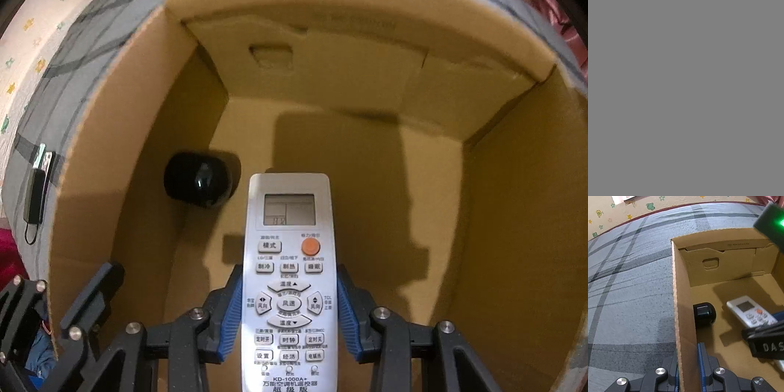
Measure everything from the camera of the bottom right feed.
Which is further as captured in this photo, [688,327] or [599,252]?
[599,252]

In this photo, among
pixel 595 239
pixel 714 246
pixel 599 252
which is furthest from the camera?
pixel 595 239

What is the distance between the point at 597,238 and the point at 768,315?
107.9 centimetres

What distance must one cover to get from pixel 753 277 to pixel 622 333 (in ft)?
0.978

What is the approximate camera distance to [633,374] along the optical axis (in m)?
0.166

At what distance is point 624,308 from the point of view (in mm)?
265

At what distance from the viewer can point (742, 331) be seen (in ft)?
0.529

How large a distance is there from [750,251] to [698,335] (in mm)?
179

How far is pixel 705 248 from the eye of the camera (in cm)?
20.1

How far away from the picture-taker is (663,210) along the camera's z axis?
94.8cm

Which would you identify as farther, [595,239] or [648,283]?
[595,239]

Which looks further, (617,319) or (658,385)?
(617,319)

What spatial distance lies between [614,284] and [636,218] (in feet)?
3.238

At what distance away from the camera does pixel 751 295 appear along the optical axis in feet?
0.734

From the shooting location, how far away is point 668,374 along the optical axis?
0.234ft

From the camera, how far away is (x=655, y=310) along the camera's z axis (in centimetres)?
24.3

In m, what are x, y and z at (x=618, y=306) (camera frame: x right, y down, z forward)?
(-0.160, 0.025, 0.272)

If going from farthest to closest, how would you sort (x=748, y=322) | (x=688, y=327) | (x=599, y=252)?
1. (x=599, y=252)
2. (x=748, y=322)
3. (x=688, y=327)

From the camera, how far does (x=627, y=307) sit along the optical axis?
10.37 inches

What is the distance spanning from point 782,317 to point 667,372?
0.168 m

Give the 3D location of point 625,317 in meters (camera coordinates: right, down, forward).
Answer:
(-0.130, 0.047, 0.246)

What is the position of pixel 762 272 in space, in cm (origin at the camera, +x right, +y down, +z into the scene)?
(16.9, -5.4, 24.5)

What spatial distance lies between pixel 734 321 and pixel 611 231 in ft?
3.077
